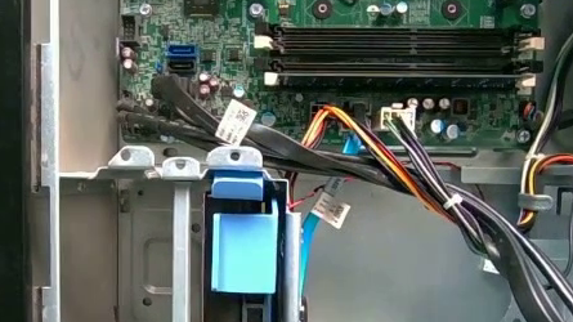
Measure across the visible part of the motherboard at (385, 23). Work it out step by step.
Actual span ≈ 24.2 cm
Edges: (122, 23), (538, 23)
Span in the image = 538 - 122 = 416 px
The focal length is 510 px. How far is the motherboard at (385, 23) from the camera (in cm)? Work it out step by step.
Depth = focal length × actual span / span in the image = 510 × 24.2 / 416 = 29.7 cm
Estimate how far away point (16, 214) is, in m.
0.152
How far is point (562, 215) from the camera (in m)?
0.264
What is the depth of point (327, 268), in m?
0.325
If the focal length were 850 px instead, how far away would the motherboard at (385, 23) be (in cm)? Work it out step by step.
Depth = focal length × actual span / span in the image = 850 × 24.2 / 416 = 49.4 cm
